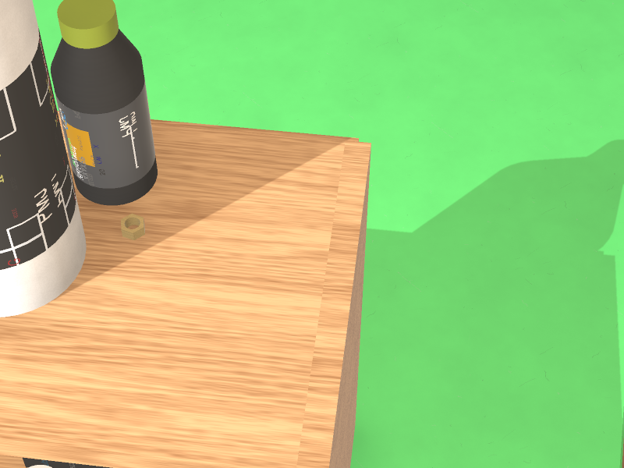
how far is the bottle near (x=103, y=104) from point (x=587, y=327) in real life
56.0 cm
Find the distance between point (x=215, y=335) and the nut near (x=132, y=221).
9.3 cm
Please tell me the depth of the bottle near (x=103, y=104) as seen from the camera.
64.1 cm
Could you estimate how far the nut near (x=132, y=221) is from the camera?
69.1 cm
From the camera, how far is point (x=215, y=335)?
64.4 cm
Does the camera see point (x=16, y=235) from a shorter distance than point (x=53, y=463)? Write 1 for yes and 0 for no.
1
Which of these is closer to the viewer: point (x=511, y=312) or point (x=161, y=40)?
Point (x=511, y=312)
